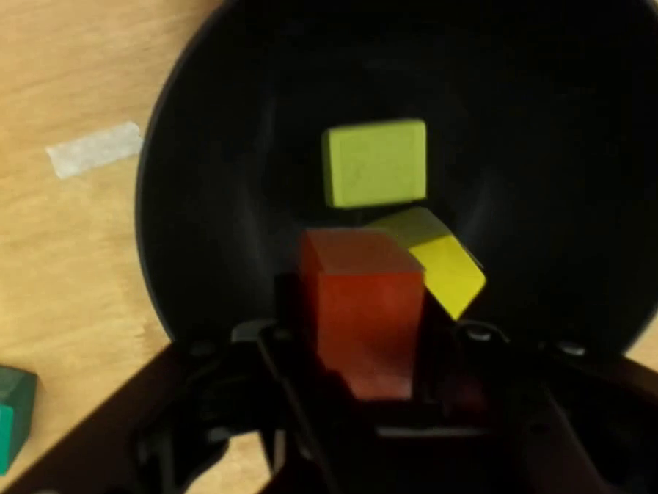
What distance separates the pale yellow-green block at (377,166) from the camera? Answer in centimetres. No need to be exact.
19 centimetres

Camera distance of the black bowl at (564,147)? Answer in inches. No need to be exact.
8 inches

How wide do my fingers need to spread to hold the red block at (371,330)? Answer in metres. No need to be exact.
0.03 metres

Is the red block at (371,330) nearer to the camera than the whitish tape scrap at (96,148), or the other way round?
The red block

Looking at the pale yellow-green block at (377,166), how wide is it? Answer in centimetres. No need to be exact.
4 centimetres

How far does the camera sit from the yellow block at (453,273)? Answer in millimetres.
192 millimetres

